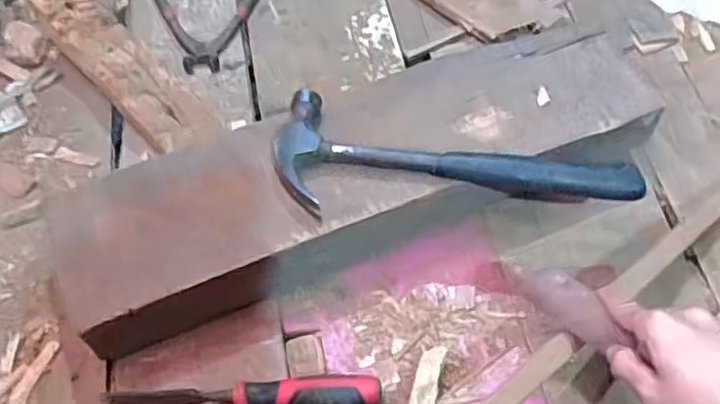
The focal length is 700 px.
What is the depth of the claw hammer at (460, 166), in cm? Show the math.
Edge pixels: (289, 117), (642, 198)
Physical size across the view ≈ 32.3 cm
Size in pixels = √((642 - 289)² + (198 - 117)²) = 362 px
Depth = focal length · physical size / size in pixels = 700 · 32.3 / 362 = 62.5 cm
